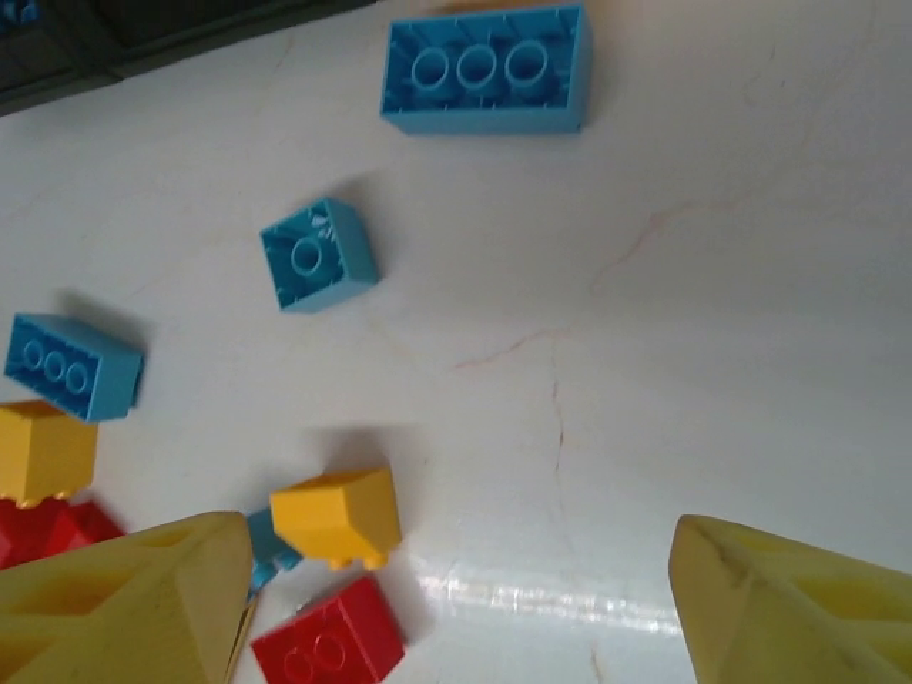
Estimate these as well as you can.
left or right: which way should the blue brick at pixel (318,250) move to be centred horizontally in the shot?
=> Right
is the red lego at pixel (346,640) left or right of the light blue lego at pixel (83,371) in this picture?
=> Right
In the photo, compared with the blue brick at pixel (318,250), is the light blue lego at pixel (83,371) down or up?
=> Down
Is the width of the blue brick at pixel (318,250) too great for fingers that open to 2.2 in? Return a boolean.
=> False
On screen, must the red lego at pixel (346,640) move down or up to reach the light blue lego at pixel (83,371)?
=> Up
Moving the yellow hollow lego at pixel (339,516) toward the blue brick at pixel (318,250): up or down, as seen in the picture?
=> Up
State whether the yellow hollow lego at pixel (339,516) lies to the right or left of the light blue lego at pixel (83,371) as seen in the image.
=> Right
